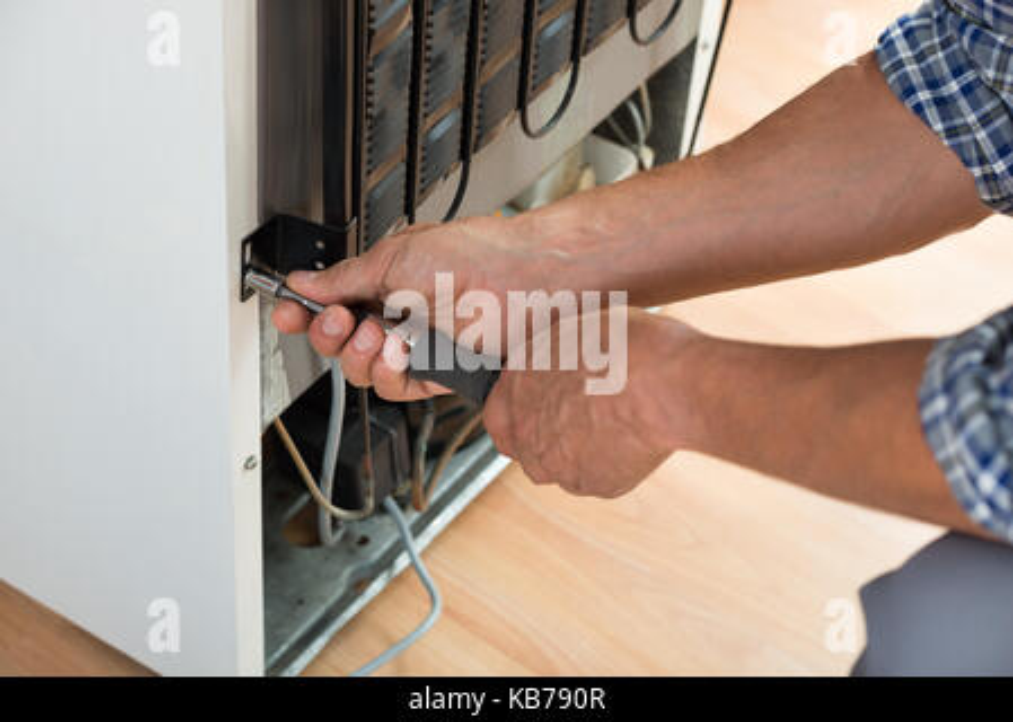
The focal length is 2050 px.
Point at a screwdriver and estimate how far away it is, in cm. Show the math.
Location: (420, 350)
Opposite edges: (247, 274), (495, 384)
Size in pixels = √((495 - 247)² + (384 - 274)²) = 271 px
True size ≈ 13.8 cm
Distance from the camera = focal length · true size / size in pixels = 2050 · 13.8 / 271 = 104.4 cm
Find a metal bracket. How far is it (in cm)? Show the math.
Location: (292, 249)
Opposite edges: (242, 260), (355, 231)
Size in pixels = √((355 - 242)² + (260 - 231)²) = 117 px
True size ≈ 5.8 cm
Distance from the camera = focal length · true size / size in pixels = 2050 · 5.8 / 117 = 101.6 cm
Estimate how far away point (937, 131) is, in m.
1.081
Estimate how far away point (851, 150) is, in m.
1.101
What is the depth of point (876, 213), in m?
1.104
